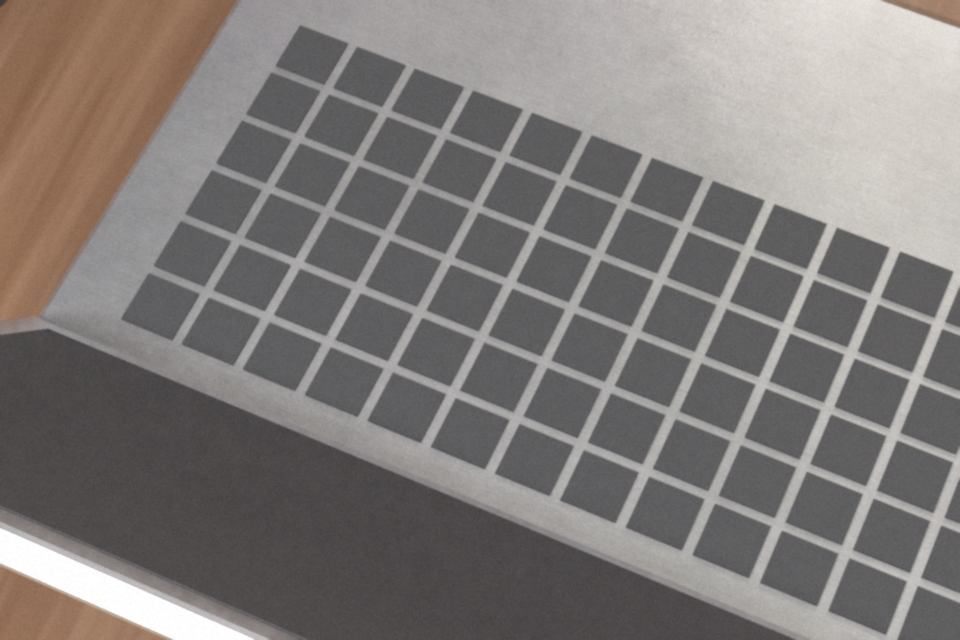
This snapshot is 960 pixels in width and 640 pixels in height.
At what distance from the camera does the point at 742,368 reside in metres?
0.627

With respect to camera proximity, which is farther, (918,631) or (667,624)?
(918,631)

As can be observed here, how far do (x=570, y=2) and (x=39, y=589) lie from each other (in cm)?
23.6

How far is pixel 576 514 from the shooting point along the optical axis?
1.990 feet

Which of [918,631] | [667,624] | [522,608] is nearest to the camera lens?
[522,608]

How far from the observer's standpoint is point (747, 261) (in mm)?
646

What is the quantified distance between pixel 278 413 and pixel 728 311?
0.128 m

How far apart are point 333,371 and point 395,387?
18 mm

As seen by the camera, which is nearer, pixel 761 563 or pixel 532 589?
pixel 532 589

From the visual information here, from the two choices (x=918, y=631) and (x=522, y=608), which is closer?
(x=522, y=608)

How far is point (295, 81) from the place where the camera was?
0.674 metres

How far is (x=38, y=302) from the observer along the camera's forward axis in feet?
2.136

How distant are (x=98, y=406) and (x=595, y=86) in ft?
0.645

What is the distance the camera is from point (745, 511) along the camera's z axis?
0.607 metres

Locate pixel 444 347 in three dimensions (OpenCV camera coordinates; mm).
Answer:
(-10, 8, 630)

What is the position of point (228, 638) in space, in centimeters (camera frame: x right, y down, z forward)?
(-4.7, 5.9, 42.5)

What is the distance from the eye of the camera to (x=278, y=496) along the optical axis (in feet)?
1.745

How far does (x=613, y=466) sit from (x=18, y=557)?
0.712ft

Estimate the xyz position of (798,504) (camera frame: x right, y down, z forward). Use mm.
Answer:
(85, 49, 607)

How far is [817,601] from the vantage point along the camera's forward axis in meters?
0.594

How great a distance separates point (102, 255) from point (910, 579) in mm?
241

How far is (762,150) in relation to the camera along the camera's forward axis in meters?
0.664

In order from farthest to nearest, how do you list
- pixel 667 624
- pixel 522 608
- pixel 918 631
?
1. pixel 918 631
2. pixel 667 624
3. pixel 522 608
